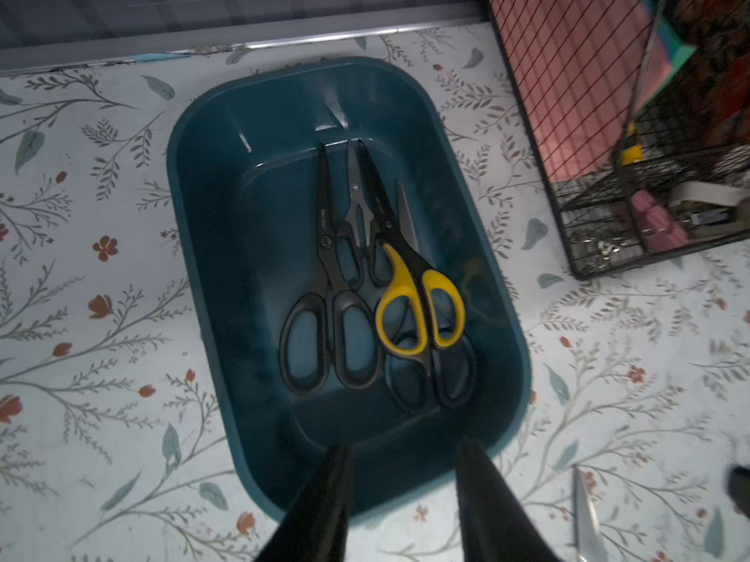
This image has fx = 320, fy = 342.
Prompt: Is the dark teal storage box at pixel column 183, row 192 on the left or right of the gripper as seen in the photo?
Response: Should be left.

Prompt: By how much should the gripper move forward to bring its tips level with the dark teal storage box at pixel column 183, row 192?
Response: 115 mm along the approach axis.

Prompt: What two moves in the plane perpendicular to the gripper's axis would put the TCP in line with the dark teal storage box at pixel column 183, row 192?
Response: Go 120 mm left and 48 mm up.

